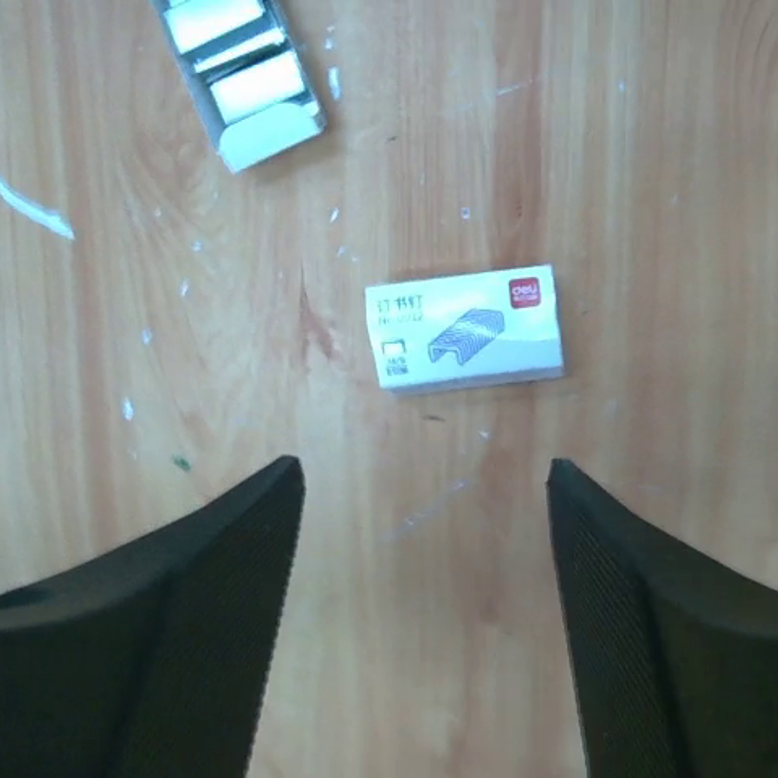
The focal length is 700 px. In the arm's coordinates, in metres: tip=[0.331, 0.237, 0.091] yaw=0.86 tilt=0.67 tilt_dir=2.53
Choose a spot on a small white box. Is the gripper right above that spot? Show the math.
Small white box: at (464, 333)
Going straight down, the gripper lands at: (452, 399)
Offset right in the picture ≈ 0.005 m
Offset up in the picture ≈ 0.024 m
Picture right, in the arm's axes = (cos(yaw), sin(yaw)) = (cos(0.86), sin(0.86)) = (0.652, 0.758)
Picture up, in the arm's axes = (-sin(yaw), cos(yaw)) = (-0.758, 0.652)
Move = offset right × picture right + offset up × picture up = 0.005 × (0.652, 0.758) + 0.024 × (-0.758, 0.652) = (-0.015, 0.019) m
Target = tip + move = (0.331, 0.237) + (-0.015, 0.019) = (0.316, 0.256) m
Length of the move = √((-0.015)² + 0.019²) = 0.024 m
Lined up (within 0.02 m)? 0.024 ≥ 0.02, so no
